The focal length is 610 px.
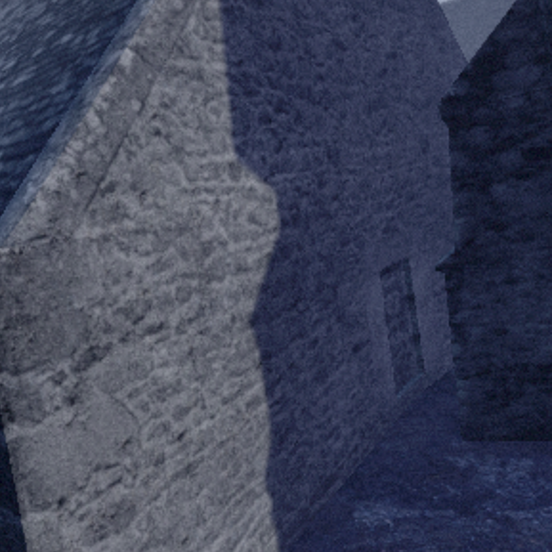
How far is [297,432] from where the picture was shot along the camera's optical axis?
635 centimetres

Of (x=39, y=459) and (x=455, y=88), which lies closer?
(x=39, y=459)

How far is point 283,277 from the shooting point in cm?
632

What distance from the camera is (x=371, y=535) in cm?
622

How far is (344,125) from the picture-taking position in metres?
8.02

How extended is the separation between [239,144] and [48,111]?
179 cm

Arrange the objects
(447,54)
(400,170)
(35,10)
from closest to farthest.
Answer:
(35,10) < (400,170) < (447,54)

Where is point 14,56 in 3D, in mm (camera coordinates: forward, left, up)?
(6992, 3235, 2733)

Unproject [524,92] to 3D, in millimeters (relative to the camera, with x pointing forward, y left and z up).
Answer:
(7276, -2652, 2052)

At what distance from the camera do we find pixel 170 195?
4.71 meters

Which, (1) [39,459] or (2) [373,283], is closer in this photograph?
(1) [39,459]

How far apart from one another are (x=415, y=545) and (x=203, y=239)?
343 centimetres

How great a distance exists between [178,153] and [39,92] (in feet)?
6.39

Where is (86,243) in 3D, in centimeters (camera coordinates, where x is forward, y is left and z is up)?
(388, 126, 22)

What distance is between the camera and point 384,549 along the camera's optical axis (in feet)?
19.7

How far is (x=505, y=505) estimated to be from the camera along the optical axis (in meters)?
6.60

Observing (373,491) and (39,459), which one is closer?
(39,459)

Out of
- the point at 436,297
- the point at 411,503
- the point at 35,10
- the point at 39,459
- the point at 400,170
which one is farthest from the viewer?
the point at 436,297

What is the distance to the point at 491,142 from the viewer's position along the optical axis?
743 cm

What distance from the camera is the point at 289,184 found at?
6543mm

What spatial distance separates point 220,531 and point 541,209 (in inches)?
197

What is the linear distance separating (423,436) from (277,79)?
4.85 meters

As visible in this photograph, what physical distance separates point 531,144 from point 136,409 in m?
5.45
